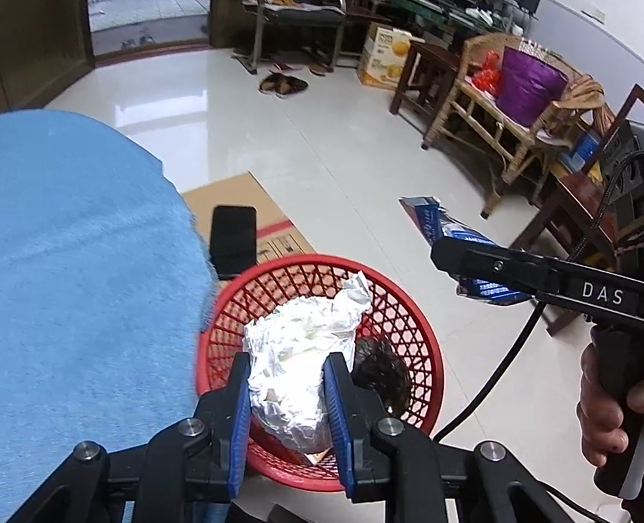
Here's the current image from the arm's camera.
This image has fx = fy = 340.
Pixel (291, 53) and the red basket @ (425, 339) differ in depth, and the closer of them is the red basket @ (425, 339).
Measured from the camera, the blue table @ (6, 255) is 232 millimetres away.
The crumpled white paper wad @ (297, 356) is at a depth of 119 millimetres.
